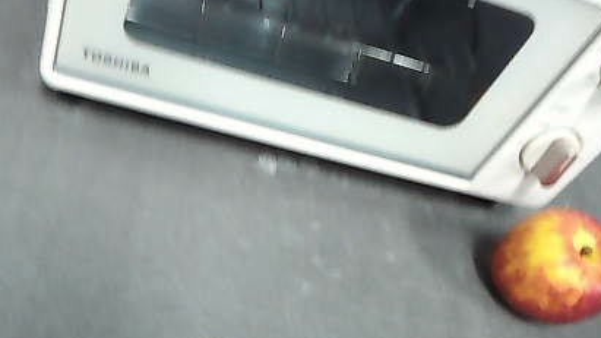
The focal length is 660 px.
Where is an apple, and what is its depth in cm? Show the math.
Pixel: (560, 264)
Edges: (525, 218), (590, 316)
Size in the image = sqrt((590 - 525)^2 + (316 - 218)^2) = 118 px
True size: about 7.1 cm
Distance = focal length * true size / size in the image = 660 * 7.1 / 118 = 39.7 cm
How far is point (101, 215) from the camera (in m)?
0.389
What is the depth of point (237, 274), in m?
0.395
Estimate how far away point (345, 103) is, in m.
0.420
